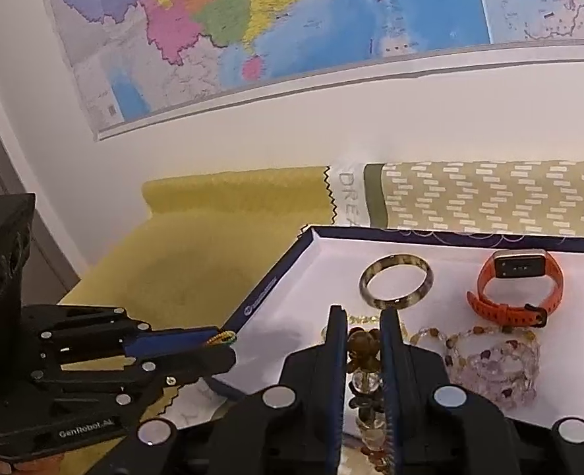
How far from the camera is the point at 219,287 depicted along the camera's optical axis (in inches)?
17.18

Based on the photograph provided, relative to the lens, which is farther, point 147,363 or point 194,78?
point 194,78

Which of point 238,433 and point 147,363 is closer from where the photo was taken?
point 238,433

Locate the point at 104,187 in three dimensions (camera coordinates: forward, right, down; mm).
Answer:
(940, -477, -117)

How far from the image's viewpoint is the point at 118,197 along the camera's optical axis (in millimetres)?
918

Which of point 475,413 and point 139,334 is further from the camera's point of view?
point 139,334

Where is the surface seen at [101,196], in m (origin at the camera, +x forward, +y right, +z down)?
(0.989, -0.510, -0.101)

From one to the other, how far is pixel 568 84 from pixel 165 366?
0.370 metres

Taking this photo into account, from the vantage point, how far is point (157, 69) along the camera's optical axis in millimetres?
562

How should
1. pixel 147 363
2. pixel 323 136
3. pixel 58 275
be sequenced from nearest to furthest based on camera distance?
pixel 147 363 < pixel 323 136 < pixel 58 275

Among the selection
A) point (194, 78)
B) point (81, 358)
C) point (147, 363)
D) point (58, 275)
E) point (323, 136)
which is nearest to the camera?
point (147, 363)

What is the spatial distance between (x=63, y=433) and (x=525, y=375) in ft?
0.838

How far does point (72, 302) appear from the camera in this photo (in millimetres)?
534

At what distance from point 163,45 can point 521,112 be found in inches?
19.02

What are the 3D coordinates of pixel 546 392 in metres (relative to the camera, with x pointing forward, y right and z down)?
(0.199, 0.151, 0.098)

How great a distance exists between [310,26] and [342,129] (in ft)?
0.404

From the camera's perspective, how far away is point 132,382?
17.5 cm

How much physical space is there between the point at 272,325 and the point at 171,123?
41.2cm

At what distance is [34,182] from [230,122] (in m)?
1.203

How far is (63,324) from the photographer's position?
219 mm

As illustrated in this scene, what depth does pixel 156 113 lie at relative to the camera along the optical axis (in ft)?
2.074

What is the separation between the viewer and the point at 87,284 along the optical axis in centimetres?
56.5

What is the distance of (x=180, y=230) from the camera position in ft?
1.990
